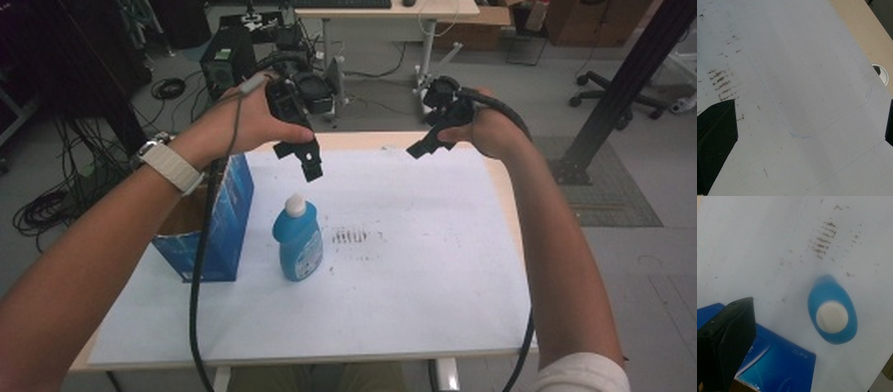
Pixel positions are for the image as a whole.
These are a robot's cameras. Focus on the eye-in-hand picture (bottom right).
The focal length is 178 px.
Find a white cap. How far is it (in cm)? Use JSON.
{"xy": [832, 315], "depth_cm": 17.6}
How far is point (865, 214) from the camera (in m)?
0.338
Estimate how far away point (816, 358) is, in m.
0.392
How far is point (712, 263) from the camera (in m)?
0.381
